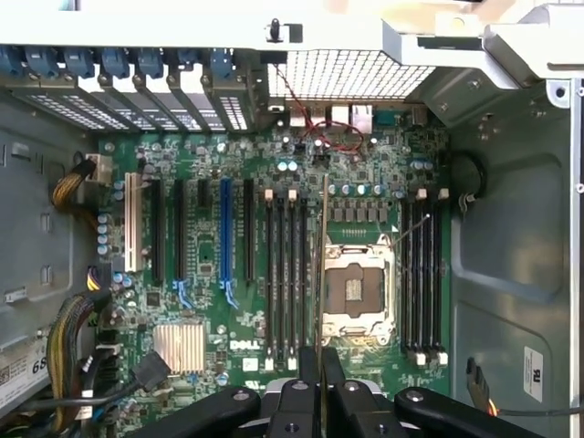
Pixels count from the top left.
Which is farther away in this picture, pixel (543, 363) or pixel (100, 216)? Use a full sentence.
Of pixel (543, 363) and pixel (100, 216), the camera is farther from pixel (100, 216).
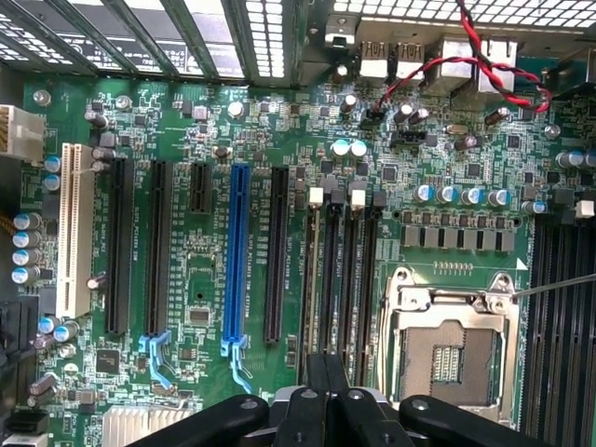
Which is farther away in this picture, pixel (426, 73) or pixel (195, 38)? Use a full sentence.
Of pixel (426, 73) and pixel (195, 38), the camera is farther from pixel (426, 73).
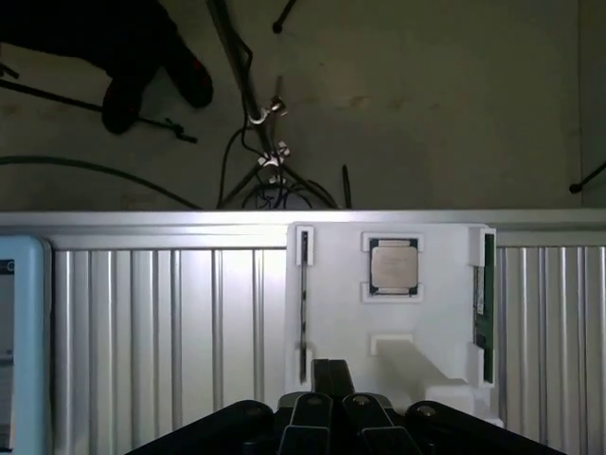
Which is farther away in this picture, pixel (306, 265) or pixel (466, 167)? Use a full sentence.
Of pixel (306, 265) and pixel (466, 167), the camera is farther from pixel (466, 167).
